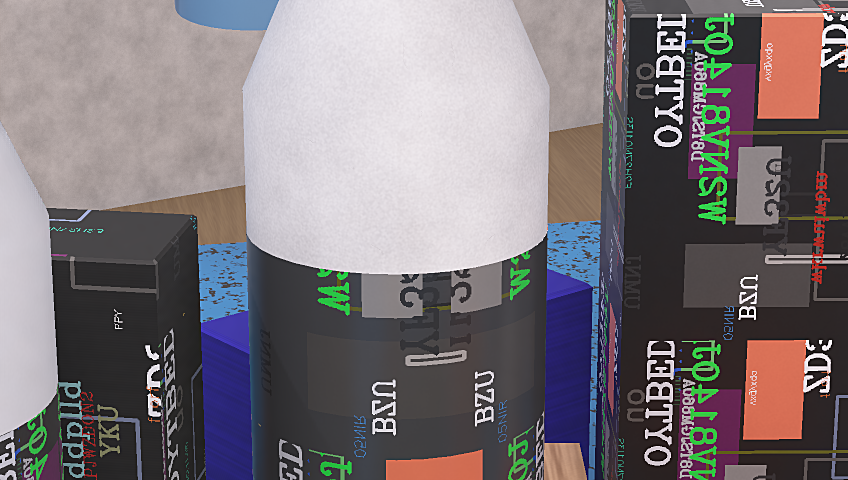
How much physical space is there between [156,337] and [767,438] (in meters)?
0.200

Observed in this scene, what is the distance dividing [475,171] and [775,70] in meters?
0.118

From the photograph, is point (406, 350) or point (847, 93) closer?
point (406, 350)

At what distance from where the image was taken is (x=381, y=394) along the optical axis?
541 mm

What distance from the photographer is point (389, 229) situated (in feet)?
1.732

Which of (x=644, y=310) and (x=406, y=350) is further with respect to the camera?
(x=644, y=310)

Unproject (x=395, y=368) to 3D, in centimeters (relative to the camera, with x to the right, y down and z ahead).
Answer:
(-0.7, 3.1, 53.8)

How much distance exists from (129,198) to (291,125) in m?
3.455

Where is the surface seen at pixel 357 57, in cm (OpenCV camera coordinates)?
(-1.5, -4.2, 52.3)

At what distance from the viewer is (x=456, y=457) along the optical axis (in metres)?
0.549

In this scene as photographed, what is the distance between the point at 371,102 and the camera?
0.521m

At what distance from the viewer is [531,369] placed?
1.838ft

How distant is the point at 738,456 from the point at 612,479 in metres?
0.039

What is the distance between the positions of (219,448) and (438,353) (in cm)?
19.6

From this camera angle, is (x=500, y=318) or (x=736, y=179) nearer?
(x=500, y=318)

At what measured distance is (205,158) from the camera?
4.011 metres

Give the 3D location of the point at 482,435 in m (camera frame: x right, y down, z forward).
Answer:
(0.014, 0.048, 0.551)

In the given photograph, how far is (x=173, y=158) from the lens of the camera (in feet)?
13.045

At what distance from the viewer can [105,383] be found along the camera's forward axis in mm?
531

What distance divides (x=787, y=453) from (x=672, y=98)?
0.363 feet

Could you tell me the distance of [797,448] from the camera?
0.642 metres
